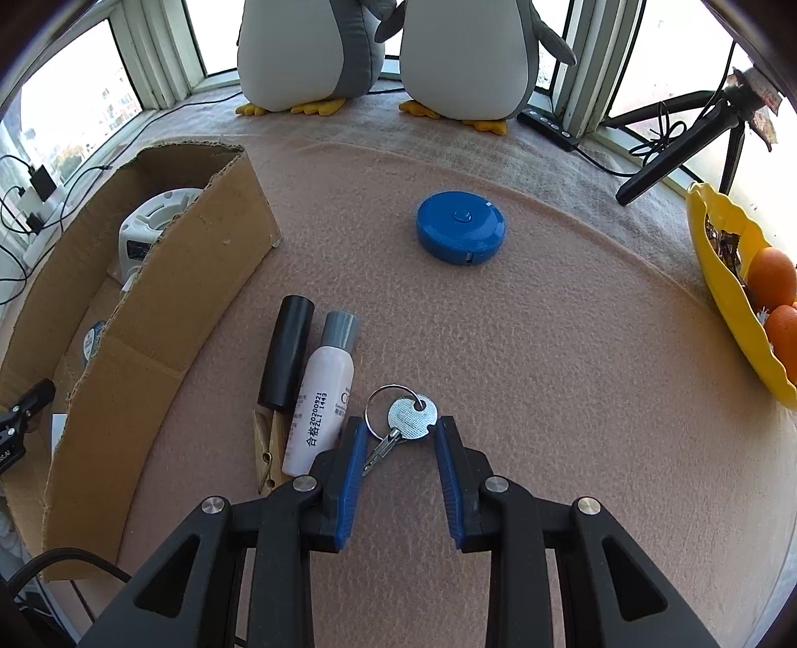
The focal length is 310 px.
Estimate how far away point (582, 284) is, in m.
0.154
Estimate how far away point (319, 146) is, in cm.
20.7
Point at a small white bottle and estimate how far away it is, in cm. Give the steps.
Location: (322, 401)
Opposite edges: (300, 389), (348, 400)
Apparent span = √((348 − 300)² + (400 − 389)²) = 49 px
Real span ≈ 1.9 cm
Depth = focal length × real span ÷ apparent span = 310 × 1.9 ÷ 49 = 12.0 cm
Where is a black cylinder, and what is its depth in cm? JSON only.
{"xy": [278, 395], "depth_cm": 11.8}
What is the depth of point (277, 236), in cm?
16.1
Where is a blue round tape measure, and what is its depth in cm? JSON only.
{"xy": [461, 228], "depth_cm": 15.2}
